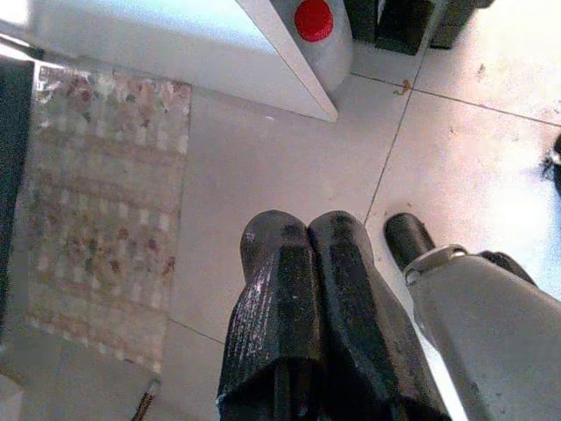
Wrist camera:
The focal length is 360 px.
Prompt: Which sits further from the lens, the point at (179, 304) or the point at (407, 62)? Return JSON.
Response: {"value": "point at (179, 304)"}

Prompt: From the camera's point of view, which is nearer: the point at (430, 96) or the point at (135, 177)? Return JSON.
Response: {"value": "point at (430, 96)"}

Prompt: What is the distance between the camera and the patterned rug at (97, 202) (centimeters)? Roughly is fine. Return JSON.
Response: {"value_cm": 78}

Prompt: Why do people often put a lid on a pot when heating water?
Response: So it boils faster

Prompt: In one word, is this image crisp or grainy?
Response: Grainy

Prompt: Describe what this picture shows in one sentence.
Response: A dark two-fingered gripper points down over a pale tiled floor, with a floral patterned mat on the left and a whitish container with a red top near a white panel.

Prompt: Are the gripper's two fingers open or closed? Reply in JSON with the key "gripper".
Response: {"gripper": "closed"}

